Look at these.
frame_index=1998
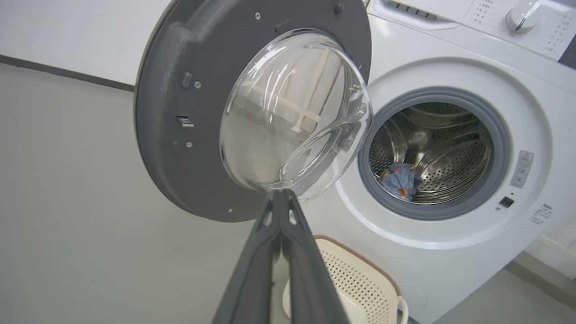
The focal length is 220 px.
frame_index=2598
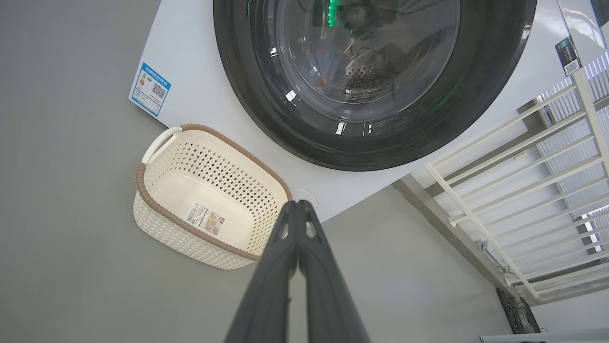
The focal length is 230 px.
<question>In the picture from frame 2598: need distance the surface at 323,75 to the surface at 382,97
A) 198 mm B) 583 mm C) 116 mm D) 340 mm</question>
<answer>C)</answer>
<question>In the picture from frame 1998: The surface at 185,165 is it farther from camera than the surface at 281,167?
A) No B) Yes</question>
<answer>A)</answer>
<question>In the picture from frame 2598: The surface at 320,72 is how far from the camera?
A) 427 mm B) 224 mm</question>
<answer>A)</answer>
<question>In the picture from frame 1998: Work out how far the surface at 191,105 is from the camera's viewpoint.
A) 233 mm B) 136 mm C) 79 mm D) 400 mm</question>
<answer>A)</answer>
